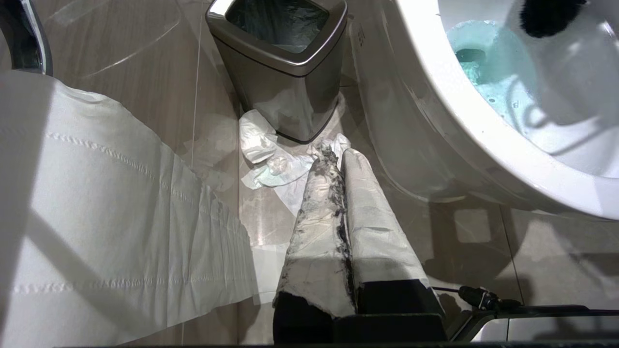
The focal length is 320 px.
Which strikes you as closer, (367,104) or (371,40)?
(371,40)

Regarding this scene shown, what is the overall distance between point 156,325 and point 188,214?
0.08 metres

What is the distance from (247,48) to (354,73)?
0.41 meters

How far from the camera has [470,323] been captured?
0.46m

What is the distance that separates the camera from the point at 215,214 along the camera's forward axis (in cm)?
29.4

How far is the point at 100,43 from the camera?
0.970ft

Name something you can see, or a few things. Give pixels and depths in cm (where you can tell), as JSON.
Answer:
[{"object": "chrome-rimmed waste bin", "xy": [286, 72], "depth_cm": 55.0}, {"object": "toilet bowl", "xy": [434, 130]}]

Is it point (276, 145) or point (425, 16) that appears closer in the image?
point (425, 16)

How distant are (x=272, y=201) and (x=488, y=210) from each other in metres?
0.52

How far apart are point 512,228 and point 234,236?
0.68m

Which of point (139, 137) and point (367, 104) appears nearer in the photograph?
point (139, 137)

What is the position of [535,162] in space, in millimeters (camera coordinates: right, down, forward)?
(233, -16, 327)

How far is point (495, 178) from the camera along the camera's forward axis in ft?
1.17

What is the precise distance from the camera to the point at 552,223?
0.74 meters

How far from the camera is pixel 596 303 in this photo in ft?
2.26

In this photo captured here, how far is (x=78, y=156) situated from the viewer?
0.12m

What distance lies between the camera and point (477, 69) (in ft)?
1.93

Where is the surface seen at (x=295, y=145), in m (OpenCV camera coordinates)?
(-0.045, -0.084, 0.814)
